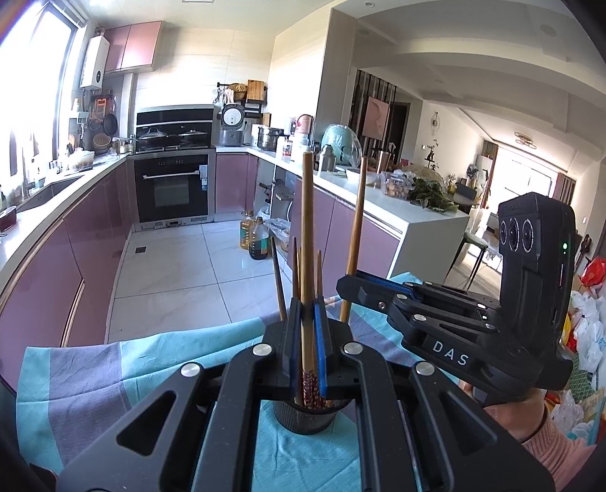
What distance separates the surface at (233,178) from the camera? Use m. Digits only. 2.26
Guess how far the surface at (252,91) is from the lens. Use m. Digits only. 2.28
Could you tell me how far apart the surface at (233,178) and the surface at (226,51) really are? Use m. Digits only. 1.62
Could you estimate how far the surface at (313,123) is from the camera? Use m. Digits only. 1.67
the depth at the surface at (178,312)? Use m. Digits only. 1.19
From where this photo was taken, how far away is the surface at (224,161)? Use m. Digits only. 2.13
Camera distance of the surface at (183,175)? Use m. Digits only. 1.99
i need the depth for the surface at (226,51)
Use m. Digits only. 1.91
